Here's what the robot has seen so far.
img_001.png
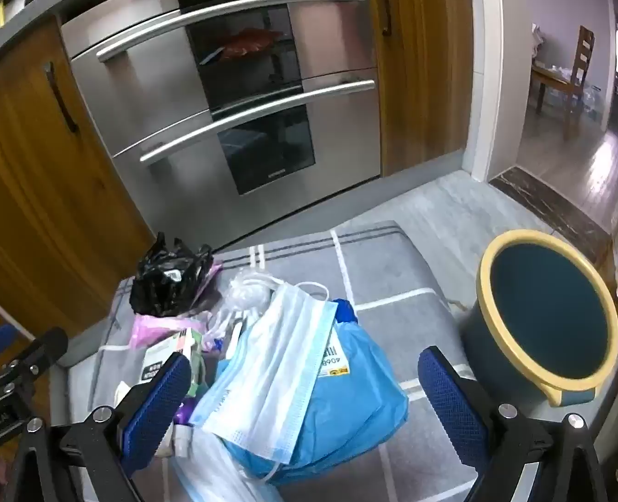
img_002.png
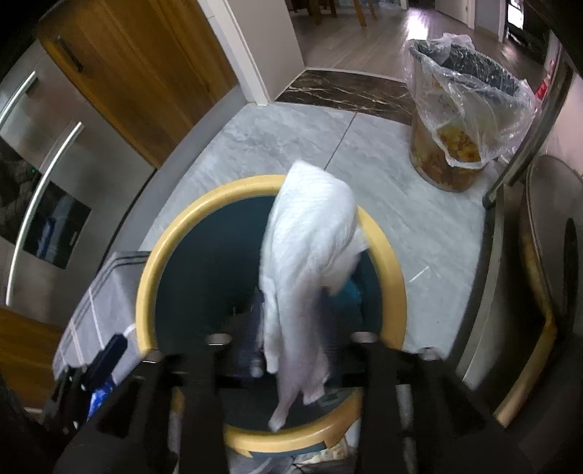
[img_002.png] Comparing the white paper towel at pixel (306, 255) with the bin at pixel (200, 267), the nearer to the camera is the white paper towel.
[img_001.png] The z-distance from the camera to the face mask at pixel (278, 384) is 216 mm.
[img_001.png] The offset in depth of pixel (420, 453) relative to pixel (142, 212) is -279 mm.
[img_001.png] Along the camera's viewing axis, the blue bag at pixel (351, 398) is 229 mm out.
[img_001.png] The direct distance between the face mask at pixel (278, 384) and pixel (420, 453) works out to 160 mm.
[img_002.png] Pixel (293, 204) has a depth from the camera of 134 mm.
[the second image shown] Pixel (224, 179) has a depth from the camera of 602 mm.
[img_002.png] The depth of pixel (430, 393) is 48 mm.
